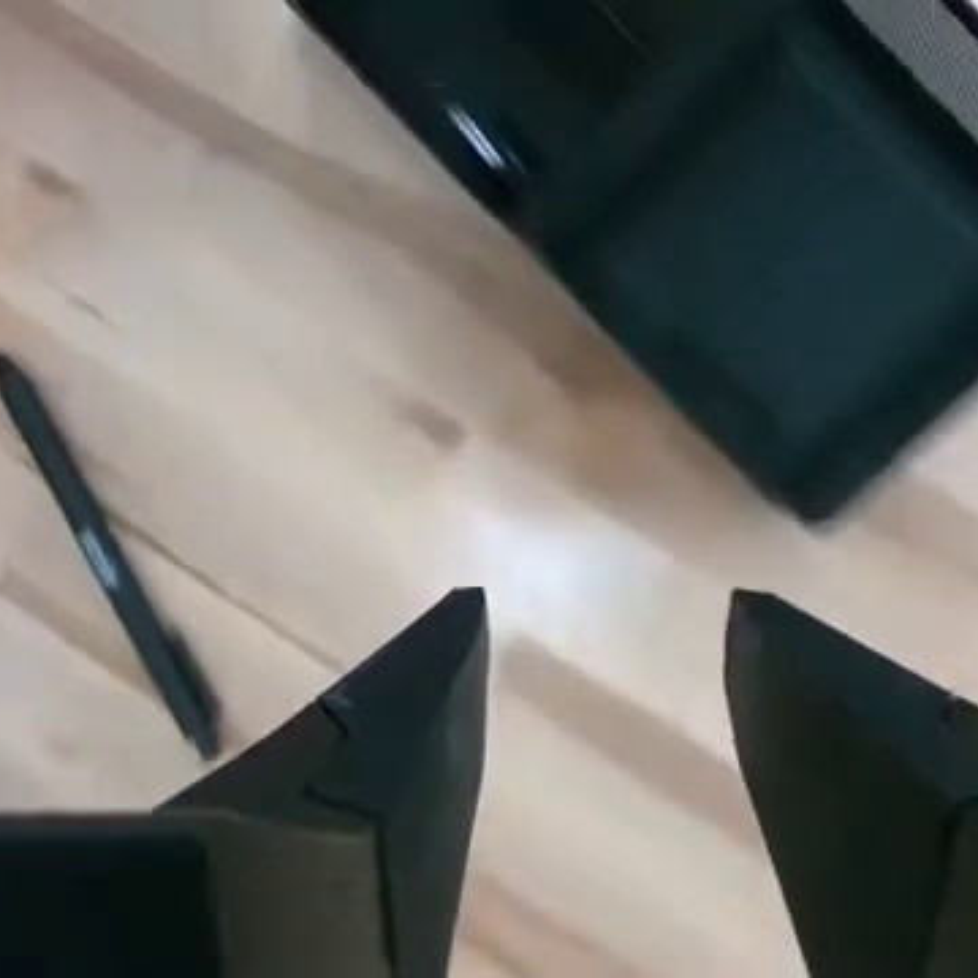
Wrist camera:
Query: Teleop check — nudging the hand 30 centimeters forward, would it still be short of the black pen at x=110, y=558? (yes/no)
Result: no
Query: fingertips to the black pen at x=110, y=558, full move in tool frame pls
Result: left by 14.6 centimeters, down by 6.4 centimeters, forward by 15.4 centimeters
